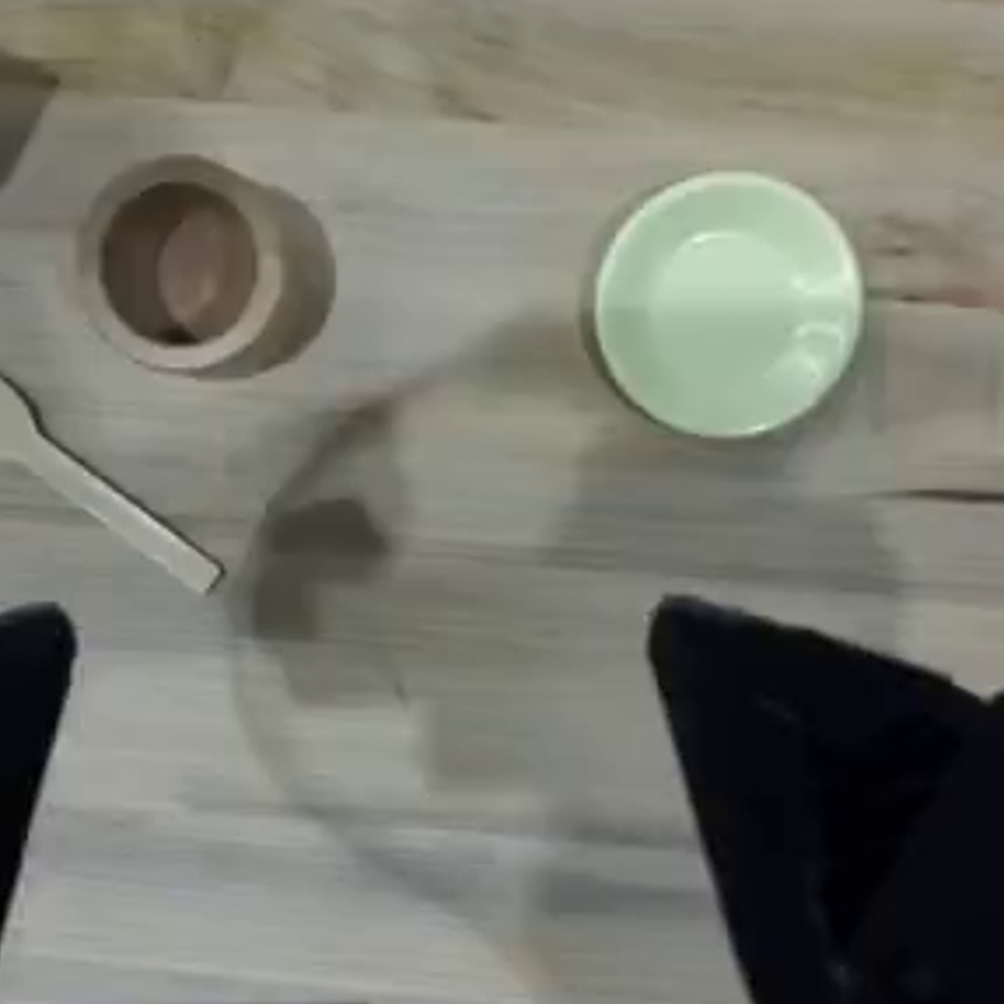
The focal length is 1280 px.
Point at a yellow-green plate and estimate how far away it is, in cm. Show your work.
Location: (729, 292)
Opposite edges: (596, 304), (862, 304)
Size in pixels = 862 - 596 = 266 px
Actual size ≈ 7.9 cm
Distance = focal length * actual size / size in pixels = 1280 * 7.9 / 266 = 38.0 cm
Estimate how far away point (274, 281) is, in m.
0.346
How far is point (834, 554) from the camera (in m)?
0.404
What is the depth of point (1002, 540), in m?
0.401
